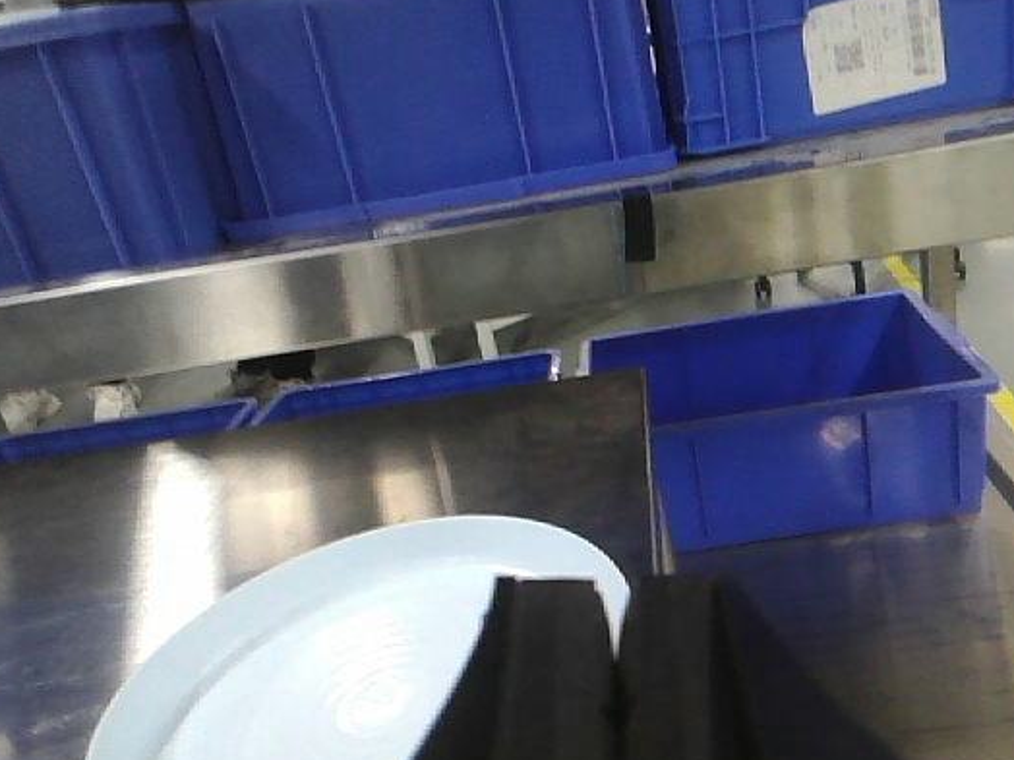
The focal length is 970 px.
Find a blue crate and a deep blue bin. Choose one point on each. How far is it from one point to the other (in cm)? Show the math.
Blue crate: pixel (835, 414), depth: about 107.6 cm
Deep blue bin: pixel (457, 78), depth: about 70.5 cm
Offset across the image: about 44.0 cm
Depth offset = 107.6 - 70.5 = 37.1 cm
Total distance = sqrt(offset across the image^2 + depth offset^2) = sqrt(44.0^2 + 37.1^2) = 57.6 cm
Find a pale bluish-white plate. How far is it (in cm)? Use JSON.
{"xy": [246, 755], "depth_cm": 32.8}
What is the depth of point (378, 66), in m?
0.704
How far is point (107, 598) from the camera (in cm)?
45.0
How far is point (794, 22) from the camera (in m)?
0.698
